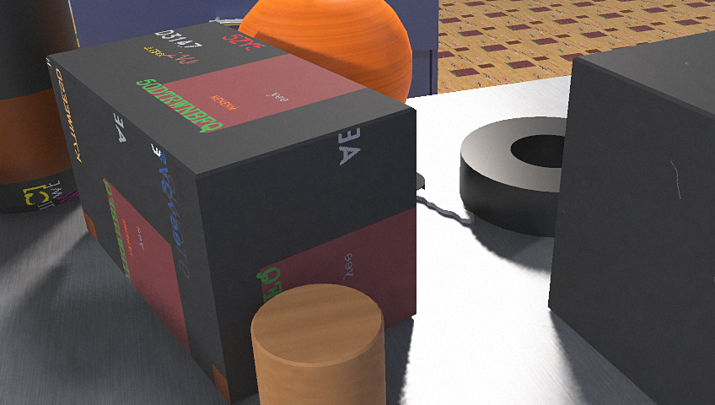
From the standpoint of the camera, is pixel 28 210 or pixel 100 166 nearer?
pixel 100 166

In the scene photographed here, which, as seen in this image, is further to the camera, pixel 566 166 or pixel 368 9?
pixel 368 9

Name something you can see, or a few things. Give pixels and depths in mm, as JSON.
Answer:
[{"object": "box", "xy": [238, 182], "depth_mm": 181}]

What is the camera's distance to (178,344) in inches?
9.15

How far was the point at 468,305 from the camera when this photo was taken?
0.803 ft

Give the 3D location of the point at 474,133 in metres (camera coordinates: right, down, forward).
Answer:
(0.049, -0.029, 0.319)

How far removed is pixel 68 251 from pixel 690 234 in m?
0.216

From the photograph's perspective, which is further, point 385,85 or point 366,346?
point 385,85

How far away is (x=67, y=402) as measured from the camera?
212 mm

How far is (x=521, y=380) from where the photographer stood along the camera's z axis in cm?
21.3

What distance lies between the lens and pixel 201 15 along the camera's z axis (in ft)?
4.371

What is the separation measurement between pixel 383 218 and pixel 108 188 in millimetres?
95

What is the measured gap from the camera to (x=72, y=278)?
26.7 cm

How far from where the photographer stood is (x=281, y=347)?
0.583 ft

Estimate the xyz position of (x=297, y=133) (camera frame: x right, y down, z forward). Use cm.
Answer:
(-1.5, -1.8, 19.3)

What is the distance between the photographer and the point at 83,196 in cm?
28.3

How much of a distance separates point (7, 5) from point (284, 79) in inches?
4.61

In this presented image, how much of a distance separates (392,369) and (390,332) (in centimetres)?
1.7
